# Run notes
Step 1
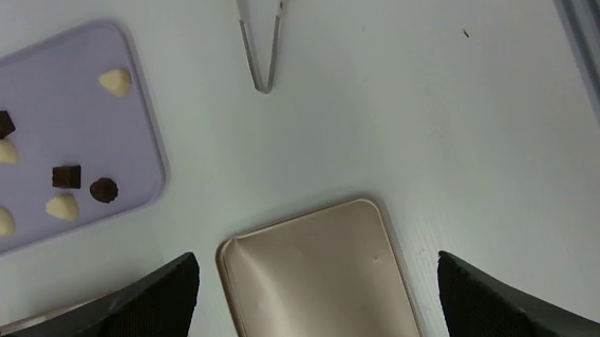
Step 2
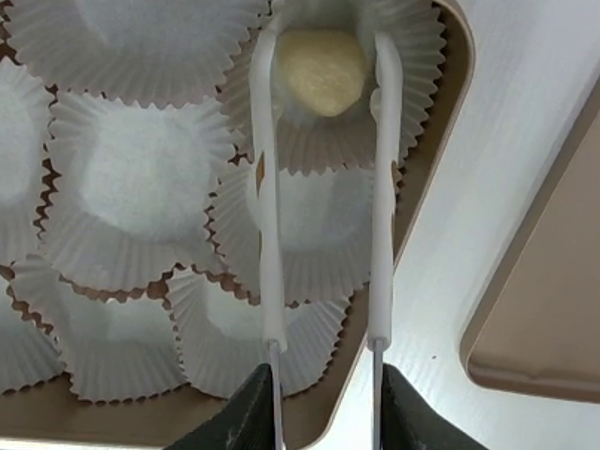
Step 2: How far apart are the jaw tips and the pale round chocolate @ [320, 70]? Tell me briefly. Approximately 10.7 centimeters.
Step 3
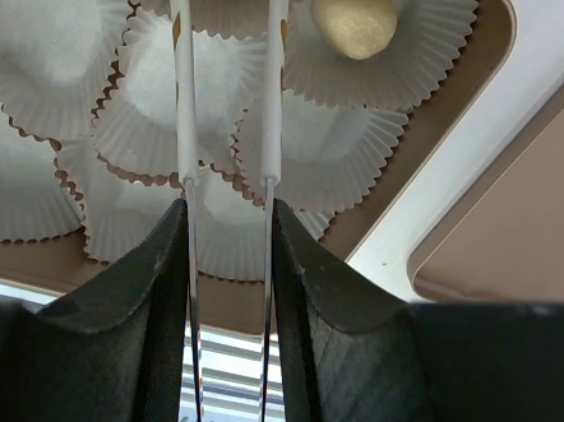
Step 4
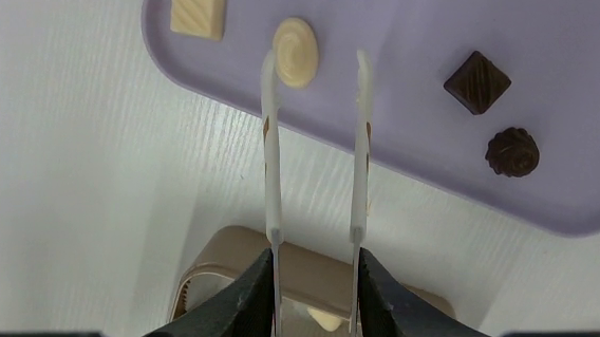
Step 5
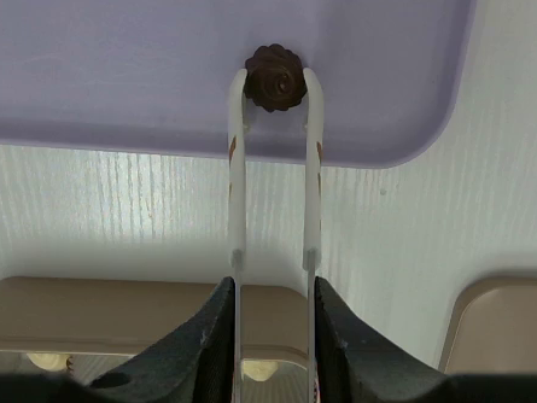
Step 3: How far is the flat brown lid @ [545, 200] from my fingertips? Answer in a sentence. The fingertips are 21.8 centimeters from the flat brown lid @ [545, 200].
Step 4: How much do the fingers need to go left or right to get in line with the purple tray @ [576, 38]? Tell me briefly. About 14.5 centimeters to the right.
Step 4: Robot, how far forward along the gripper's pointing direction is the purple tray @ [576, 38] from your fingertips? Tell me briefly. About 13.2 centimeters.
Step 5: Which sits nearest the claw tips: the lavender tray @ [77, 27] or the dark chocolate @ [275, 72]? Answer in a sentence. The dark chocolate, it's closer.
